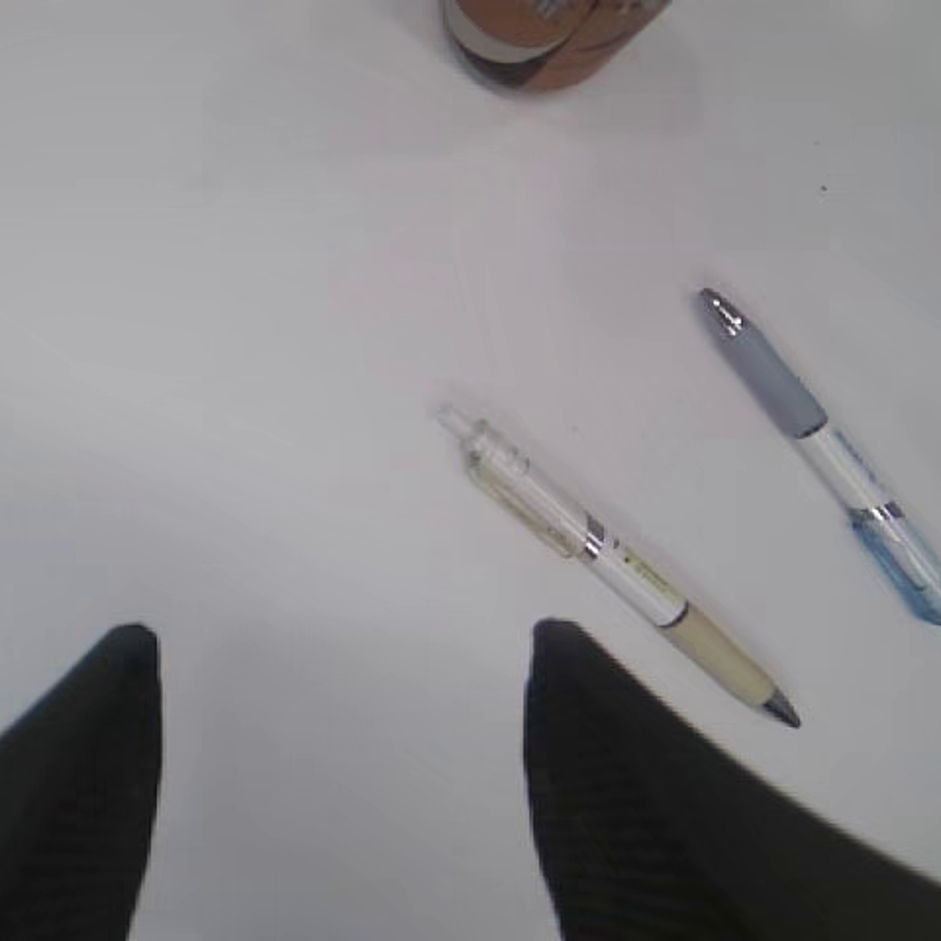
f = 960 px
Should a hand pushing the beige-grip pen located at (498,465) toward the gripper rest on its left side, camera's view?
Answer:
No.
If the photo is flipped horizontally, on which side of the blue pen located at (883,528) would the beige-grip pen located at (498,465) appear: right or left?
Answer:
Right.
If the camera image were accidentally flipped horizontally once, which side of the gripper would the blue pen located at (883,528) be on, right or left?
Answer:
Left.
